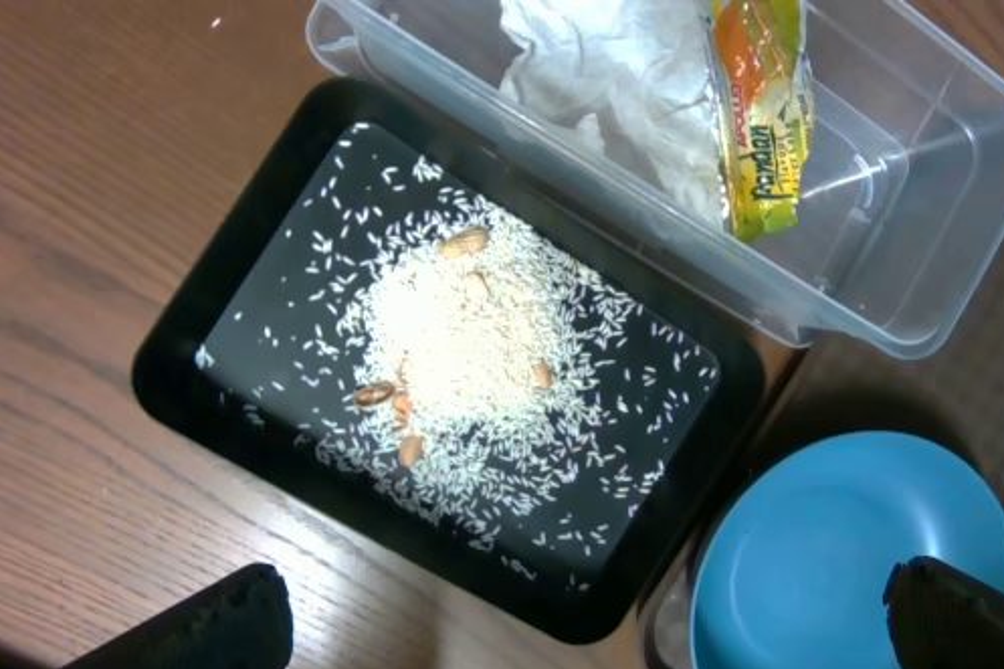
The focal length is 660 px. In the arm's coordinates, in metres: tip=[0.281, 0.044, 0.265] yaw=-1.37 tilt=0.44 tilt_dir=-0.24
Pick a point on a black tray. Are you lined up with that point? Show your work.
Black tray: pixel (190, 403)
Where the gripper would land: (484, 398)
Gap right in the picture ≈ -0.151 m
Gap up in the picture ≈ -0.001 m
Picture right, in the arm's axes = (cos(yaw), sin(yaw)) = (cos(-1.37), sin(-1.37)) = (0.199, -0.980)
Picture up, in the arm's axes = (-sin(yaw), cos(yaw)) = (0.980, 0.199)
Move = gap right × picture right + gap up × picture up = -0.151 × (0.199, -0.980) + (-0.001) × (0.980, 0.199) = (-0.031, 0.148) m
Target = tip + move = (0.281, 0.044) + (-0.031, 0.148) = (0.250, 0.192) m
Length of the move = √((-0.031)² + 0.148²) = 0.151 m
Lined up (within 0.02 m)? 0.151 ≥ 0.02, so no
